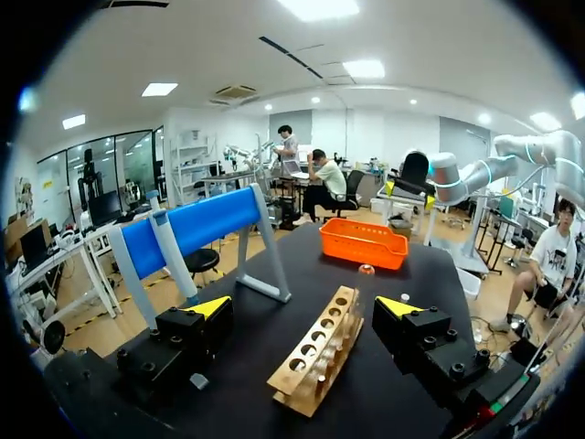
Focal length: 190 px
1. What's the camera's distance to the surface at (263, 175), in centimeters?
294.2 centimeters.
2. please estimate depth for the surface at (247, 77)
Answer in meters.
2.558 meters.
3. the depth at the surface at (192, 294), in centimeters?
21.5 centimeters.
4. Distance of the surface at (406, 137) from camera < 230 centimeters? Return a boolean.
False
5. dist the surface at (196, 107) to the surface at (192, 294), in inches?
208.5 inches.
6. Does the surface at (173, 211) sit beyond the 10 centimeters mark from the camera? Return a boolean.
True
